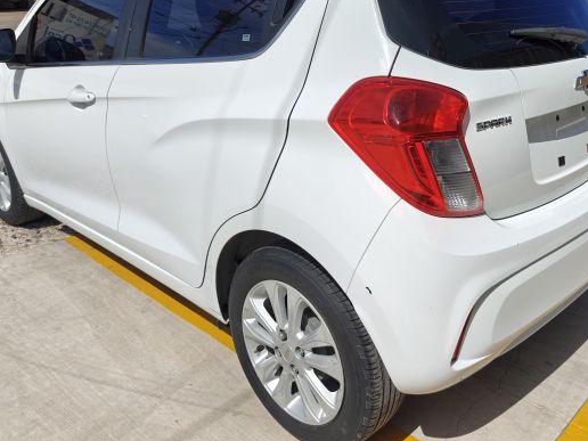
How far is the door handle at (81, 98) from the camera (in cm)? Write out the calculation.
Edge pixels: (70, 90), (93, 104)
Physical size ≈ 10.4 cm
Apparent size = sqrt((93 - 70)^2 + (104 - 90)^2) = 27 px
Focal length ≈ 560 px
Distance from the camera = focal length * physical size / apparent size = 560 * 10.4 / 27 = 215.7 cm
